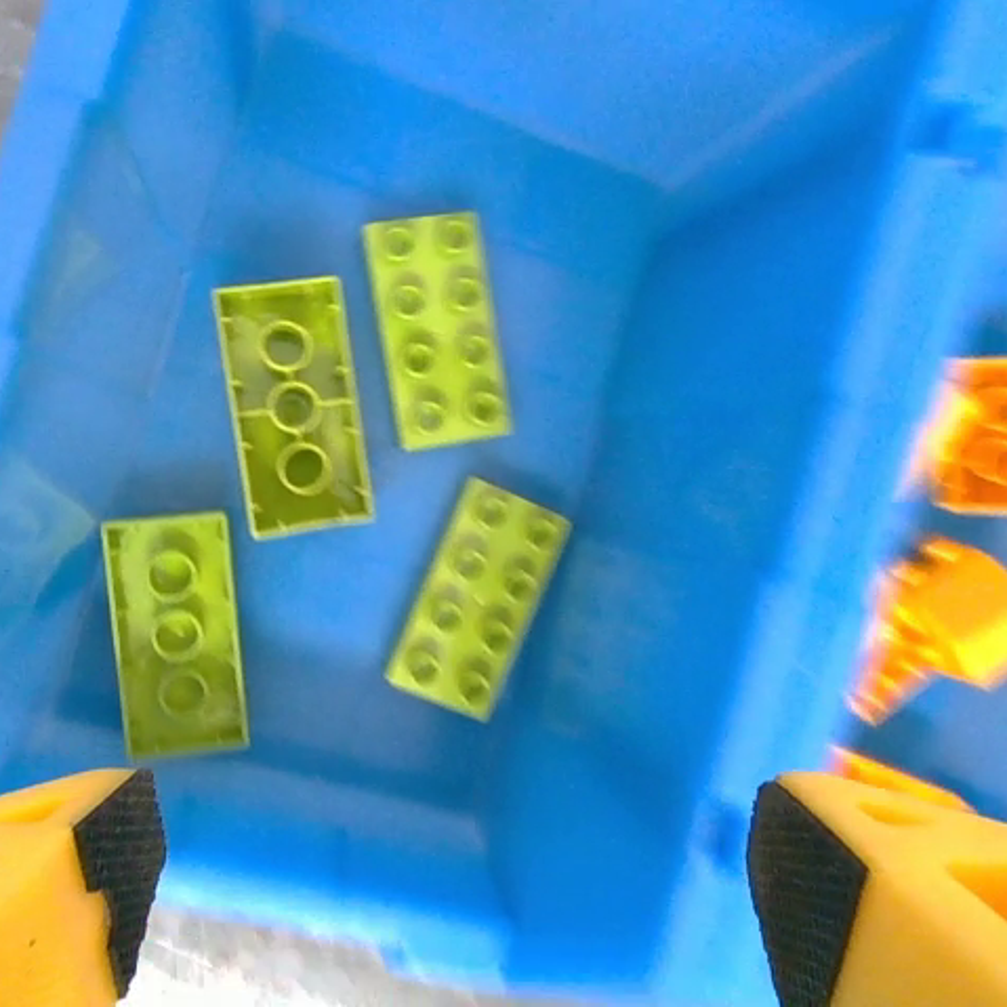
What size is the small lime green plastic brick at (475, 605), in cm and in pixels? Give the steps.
Actual size ≈ 6.4 cm
Endpoints: (434, 701), (522, 498)
Apparent size = √((522 − 434)² + (701 − 498)²) = 221 px
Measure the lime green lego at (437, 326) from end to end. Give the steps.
Actual size ≈ 6.4 cm
Endpoints: (418, 217), (458, 443)
Apparent size = √((458 − 418)² + (443 − 217)²) = 230 px
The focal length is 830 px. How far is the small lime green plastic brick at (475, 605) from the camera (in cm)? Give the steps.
Distance from the camera = focal length × actual size ÷ apparent size = 830 × 6.4 ÷ 221 = 24.0 cm
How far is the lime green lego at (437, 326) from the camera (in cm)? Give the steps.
Distance from the camera = focal length × actual size ÷ apparent size = 830 × 6.4 ÷ 230 = 23.1 cm
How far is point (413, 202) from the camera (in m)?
0.24
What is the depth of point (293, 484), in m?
0.22
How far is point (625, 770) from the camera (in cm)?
17.9
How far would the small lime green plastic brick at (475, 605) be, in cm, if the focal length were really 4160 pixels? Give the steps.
Distance from the camera = focal length × actual size ÷ apparent size = 4160 × 6.4 ÷ 221 = 120.5 cm
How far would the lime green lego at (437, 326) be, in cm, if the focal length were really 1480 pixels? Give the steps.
Distance from the camera = focal length × actual size ÷ apparent size = 1480 × 6.4 ÷ 230 = 41.2 cm
